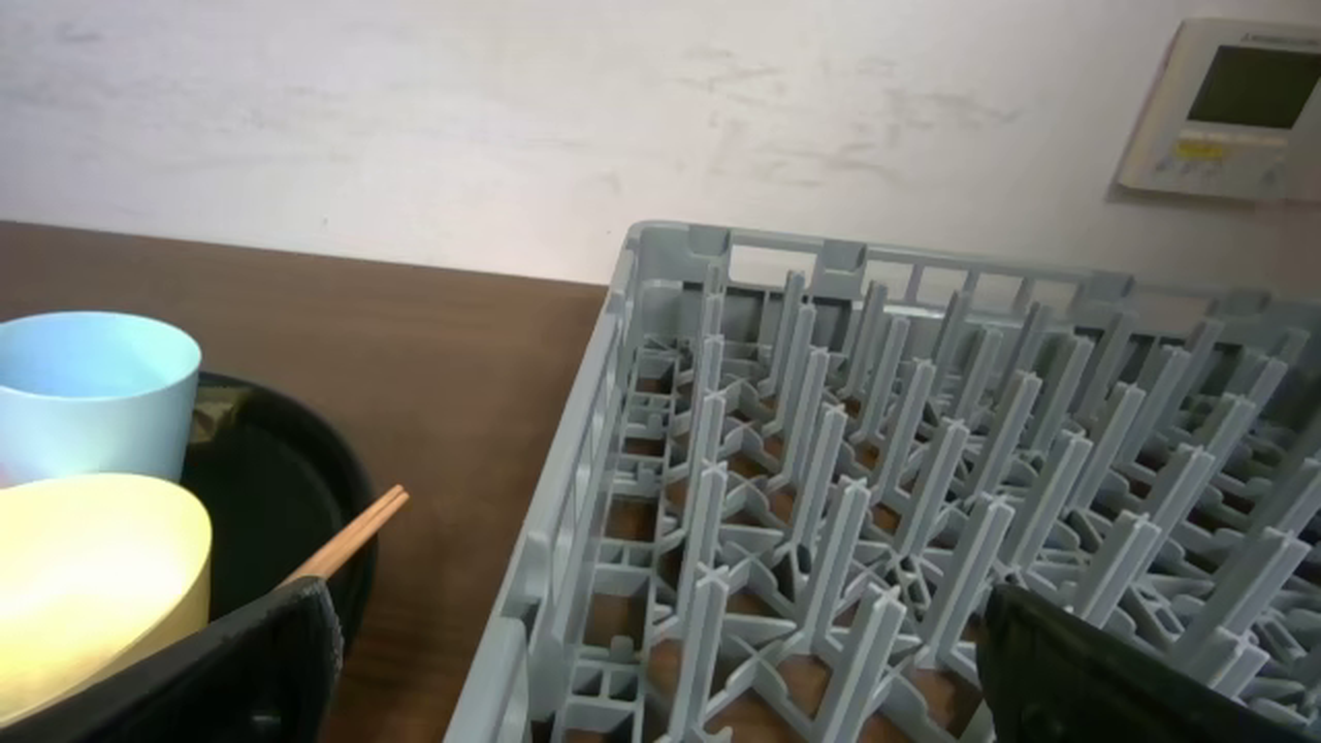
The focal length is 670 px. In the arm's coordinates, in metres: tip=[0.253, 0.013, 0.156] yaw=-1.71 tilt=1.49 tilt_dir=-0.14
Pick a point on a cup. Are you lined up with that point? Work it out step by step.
Cup: pixel (98, 368)
Spot straight below the gripper: below the picture
Offset right in the picture ≈ -0.252 m
Offset up in the picture ≈ 0.197 m
Picture right, in the arm's axes = (cos(yaw), sin(yaw)) = (cos(-1.71), sin(-1.71)) = (-0.139, -0.990)
Picture up, in the arm's axes = (-sin(yaw), cos(yaw)) = (0.990, -0.139)
Move = offset right × picture right + offset up × picture up = -0.252 × (-0.139, -0.990) + 0.197 × (0.990, -0.139) = (0.230, 0.222) m
Goal = tip + move = (0.253, 0.013) + (0.230, 0.222) = (0.483, 0.235) m
Distance to move = √(0.230² + 0.222²) = 0.320 m
Lined up (within 0.02 m)? 0.320 ≥ 0.02, so no
